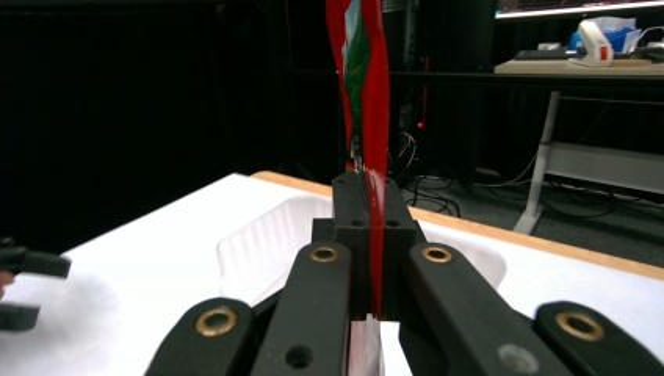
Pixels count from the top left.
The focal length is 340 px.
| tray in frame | Yes. |
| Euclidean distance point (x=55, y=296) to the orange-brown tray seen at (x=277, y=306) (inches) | No orange-brown tray in this image. |
